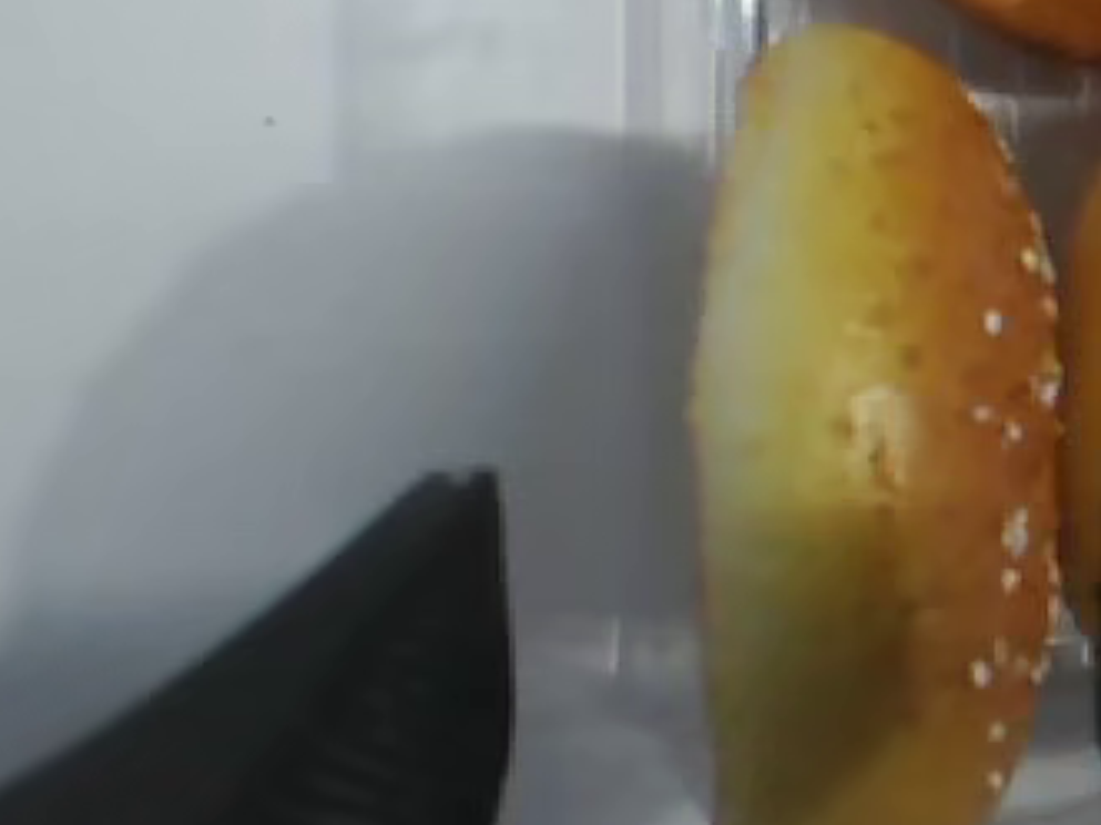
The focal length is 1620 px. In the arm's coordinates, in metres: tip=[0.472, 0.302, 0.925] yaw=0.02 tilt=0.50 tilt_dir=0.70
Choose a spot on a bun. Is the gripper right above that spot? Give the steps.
Bun: at (873, 377)
Going straight down, the gripper lands at: (753, 605)
Gap right in the image ≈ 0.010 m
Gap up in the image ≈ 0.018 m
Image right, in the arm's axes = (cos(yaw), sin(yaw)) = (cos(0.02), sin(0.02)) = (1.000, 0.020)
Image up, in the arm's axes = (-sin(yaw), cos(yaw)) = (-0.020, 1.000)
Move = gap right × image right + gap up × image up = 0.010 × (1.000, 0.020) + 0.018 × (-0.020, 1.000) = (0.010, 0.018) m
Target = tip + move = (0.472, 0.302) + (0.010, 0.018) = (0.482, 0.320) m
Distance to move = √(0.010² + 0.018²) = 0.021 m
Lined up (within 0.02 m)? 0.021 ≥ 0.02, so no
